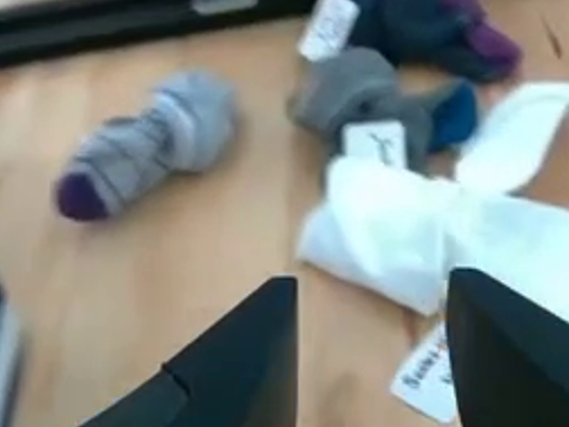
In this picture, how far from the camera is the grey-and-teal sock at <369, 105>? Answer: About 435 mm from the camera.
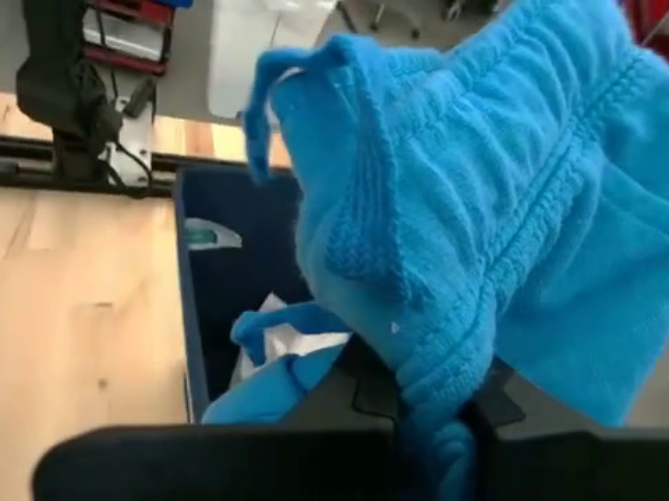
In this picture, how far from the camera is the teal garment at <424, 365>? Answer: About 71 mm from the camera.
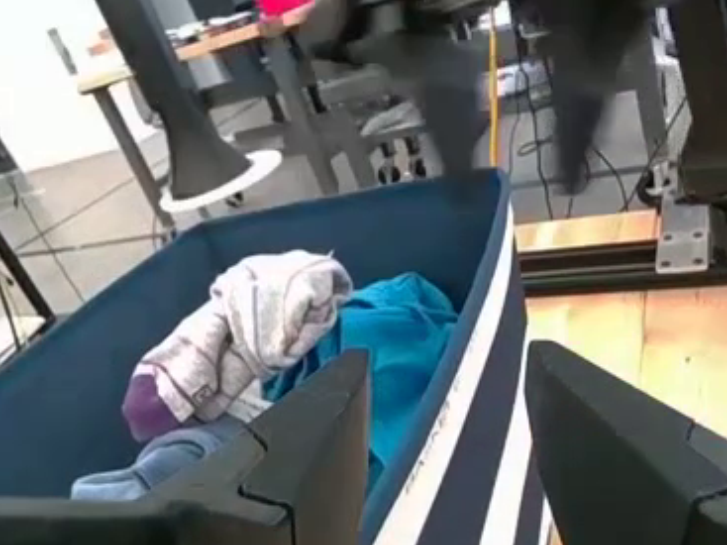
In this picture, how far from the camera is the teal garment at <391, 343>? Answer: About 361 mm from the camera.
